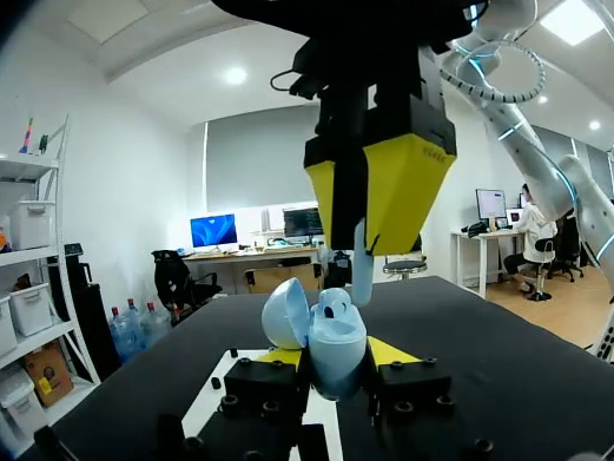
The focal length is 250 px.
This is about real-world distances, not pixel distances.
The point at (274, 99) is how far from the point at (417, 151)? Roughly 3.08 m.
Going by depth from the camera, is the point at (463, 145) the nearer one relative to the point at (417, 151)? No.
Report the depth value at the point at (274, 99). Roughly 2.68 m.
Can you tell how much farther the camera is from the point at (513, 396) than from the point at (263, 373)? Roughly 0.07 m.
For this image, determine the depth of the point at (312, 119). Roughly 2.90 m.
Checking: how far is the point at (208, 235) from my camera right now? Roughly 2.77 m.
how far the point at (463, 145) from the point at (513, 396) Roughly 3.19 m.
